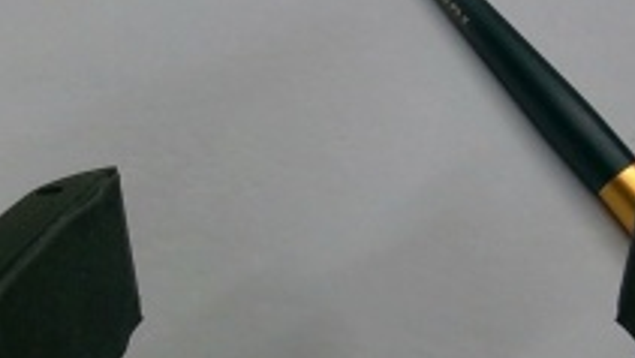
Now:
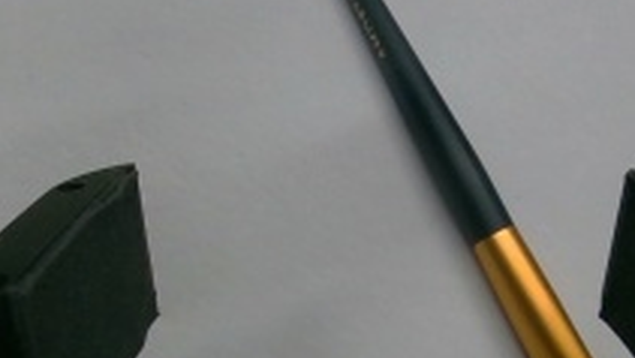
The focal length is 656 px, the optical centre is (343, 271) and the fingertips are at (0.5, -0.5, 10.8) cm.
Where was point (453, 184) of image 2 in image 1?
[563, 131]
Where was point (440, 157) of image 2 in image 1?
[544, 107]
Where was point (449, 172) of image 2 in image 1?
[557, 120]
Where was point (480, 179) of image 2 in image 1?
[591, 120]
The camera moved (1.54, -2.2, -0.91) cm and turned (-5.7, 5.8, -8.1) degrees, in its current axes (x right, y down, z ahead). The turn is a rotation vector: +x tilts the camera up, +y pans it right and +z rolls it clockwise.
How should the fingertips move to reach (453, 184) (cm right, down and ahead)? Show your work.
In image 1: (563, 131)
Lens distortion: small
Corrected for the turn = (563, 131) rotated by (5.7, -5.8, 8.1) degrees = (518, 95)
Parallax in y = 95 − 184 = -89 px
Pixels from centre = 95 − 271 = -176 px
Depth = (focal length × move down − pixels from centre × move ahead) ÷ parallax = (656 × (-2.2) − (-176) × (-0.91)) ÷ (-89) = (-1443.2 − 160.16) ÷ (-89) = -1603.36 ÷ (-89) = 18.0 cm
Right of the camera = (x − centre x) × depth ÷ focal length = (453 − 343) × 18.0 ÷ 656 = 3.0 cm
Down from the camera = (y − centre y) × depth ÷ focal length = (184 − 271) × 18.0 ÷ 656 = -2.4 cm
From the fingertips = (right, down, depth) − fingertips = (3.0, -2.4, 18.0) − (0.5, -0.5, 10.8) = (2.5, -1.9, 7.2) cm
Between the fingers? no
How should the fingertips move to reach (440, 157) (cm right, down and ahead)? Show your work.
In image 1: (544, 107)
Lens distortion: small
Corrected for the turn = (544, 107) rotated by (5.7, -5.8, 8.1) degrees = (503, 67)
Parallax in y = 67 − 157 = -90 px
Pixels from centre = 67 − 271 = -204 px
Depth = (focal length × move down − pixels from centre × move ahead) ÷ parallax = (656 × (-2.2) − (-204) × (-0.91)) ÷ (-90) = (-1443.2 − 185.64) ÷ (-90) = -1628.84 ÷ (-90) = 18.1 cm
Right of the camera = (x − centre x) × depth ÷ focal length = (440 − 343) × 18.1 ÷ 656 = 2.7 cm
Down from the camera = (y − centre y) × depth ÷ focal length = (157 − 271) × 18.1 ÷ 656 = -3.1 cm
From the fingertips = (right, down, depth) − fingertips = (2.7, -3.1, 18.1) − (0.5, -0.5, 10.8) = (2.2, -2.6, 7.3) cm
Between the fingers? no
